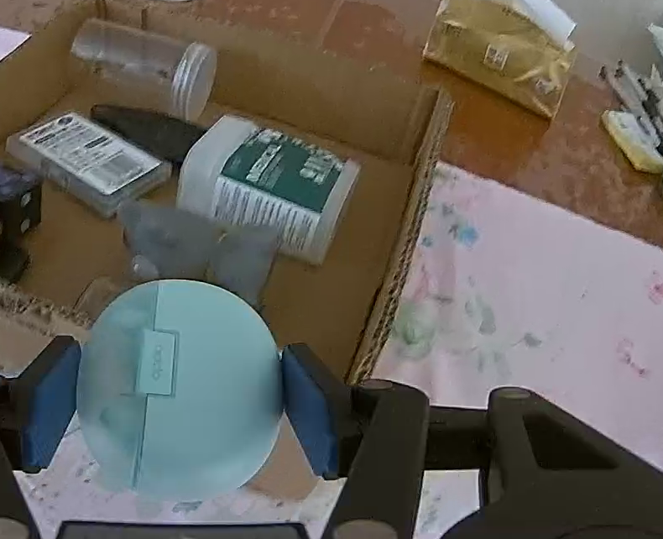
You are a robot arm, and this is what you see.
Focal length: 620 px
**Question:** Range to the round pale-blue case located at (173,375)?
**Answer:** It's about 12.5 cm away.

**Question:** how far away is the surface at (186,350) from the camera in this shot
**Answer:** About 12.9 cm from the camera.

**Question:** The black toy engine located at (9,216) or the surface at (357,432), which one's closer?
**Answer:** The surface at (357,432) is nearer the lens.

**Question:** Given the surface at (135,68) and the surface at (561,447), return the one farther from the camera.
**Answer:** The more distant is the surface at (135,68).

**Question:** What's the distance to the surface at (110,97) from the camera position?
**Answer:** About 39.0 cm.

